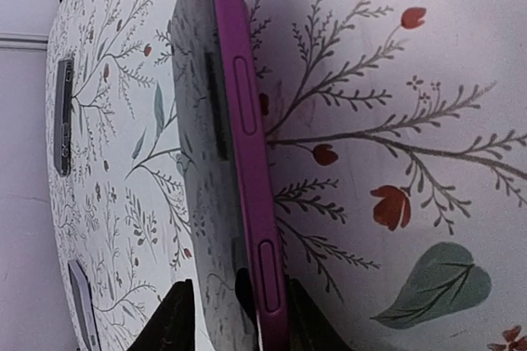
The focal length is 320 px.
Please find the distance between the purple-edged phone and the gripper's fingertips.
It's 1.9 inches.

